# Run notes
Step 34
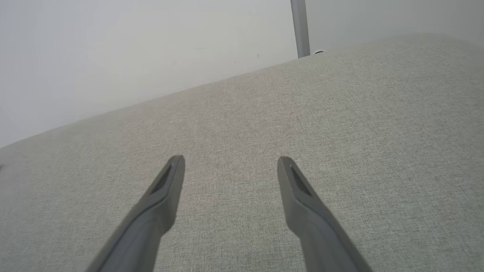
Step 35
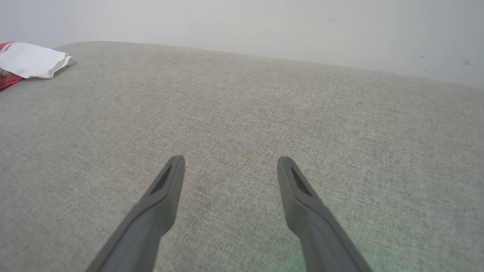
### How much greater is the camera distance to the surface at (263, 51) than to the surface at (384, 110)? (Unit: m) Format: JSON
{"value_m": 0.317}

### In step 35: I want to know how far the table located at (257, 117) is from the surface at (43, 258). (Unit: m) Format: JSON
{"value_m": 0.158}

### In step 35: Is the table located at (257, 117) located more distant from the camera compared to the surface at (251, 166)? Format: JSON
{"value": true}

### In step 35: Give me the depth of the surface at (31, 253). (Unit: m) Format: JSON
{"value_m": 0.122}

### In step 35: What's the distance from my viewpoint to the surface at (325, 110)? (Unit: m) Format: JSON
{"value_m": 0.190}

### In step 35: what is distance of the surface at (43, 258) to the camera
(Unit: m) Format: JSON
{"value_m": 0.120}

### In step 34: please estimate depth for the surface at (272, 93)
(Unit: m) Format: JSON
{"value_m": 0.335}

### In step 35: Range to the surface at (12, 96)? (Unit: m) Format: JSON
{"value_m": 0.272}

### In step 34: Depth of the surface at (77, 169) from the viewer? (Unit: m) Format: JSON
{"value_m": 0.322}

